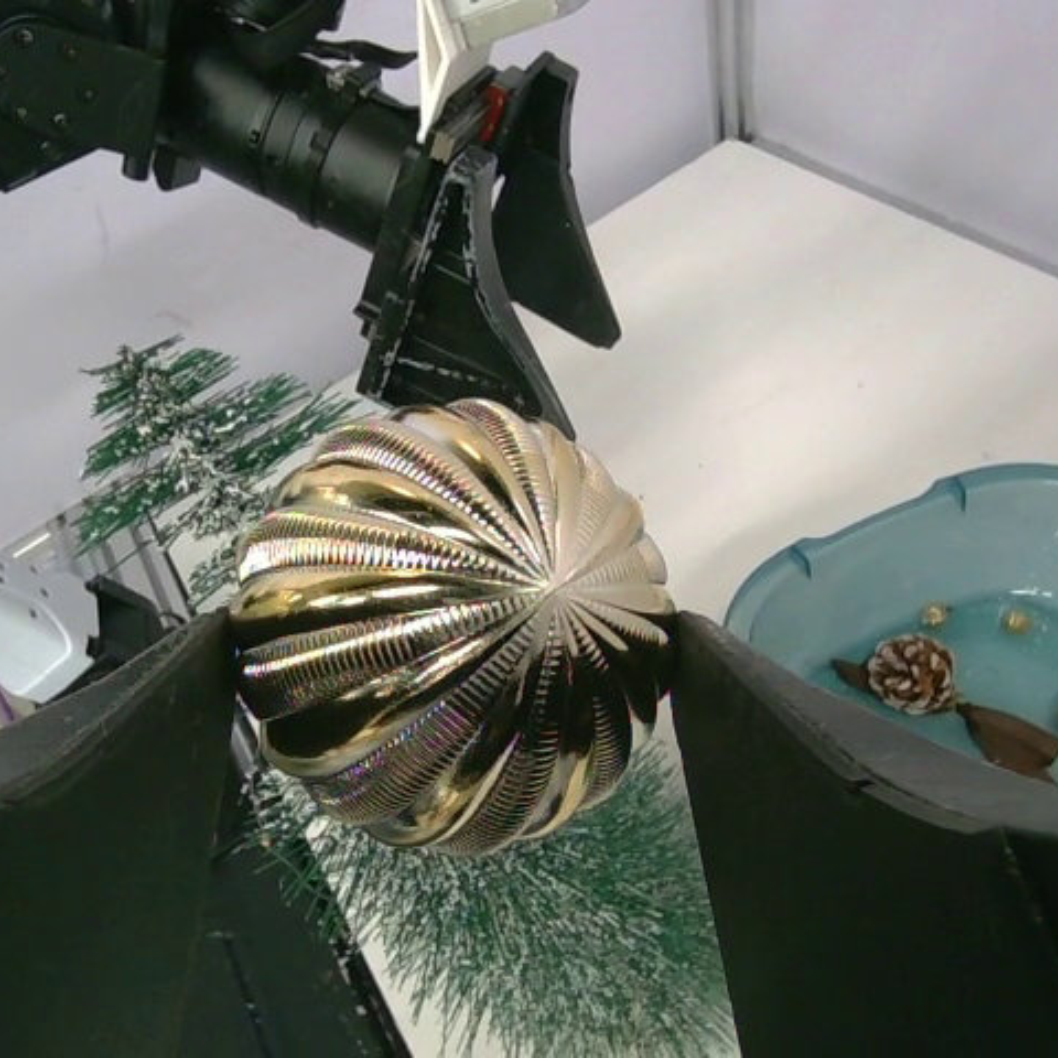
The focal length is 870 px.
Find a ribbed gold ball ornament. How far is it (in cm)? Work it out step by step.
Pixel: (455, 611)
Edge pixels: (390, 415), (514, 840)
Size in the image = √((514 − 390)² + (840 − 415)²) = 443 px
Actual size ≈ 6.9 cm
Distance = focal length × actual size ÷ size in the image = 870 × 6.9 ÷ 443 = 13.6 cm
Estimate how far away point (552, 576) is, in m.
0.127
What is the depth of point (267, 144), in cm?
31.9
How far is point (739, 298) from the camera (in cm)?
74.7
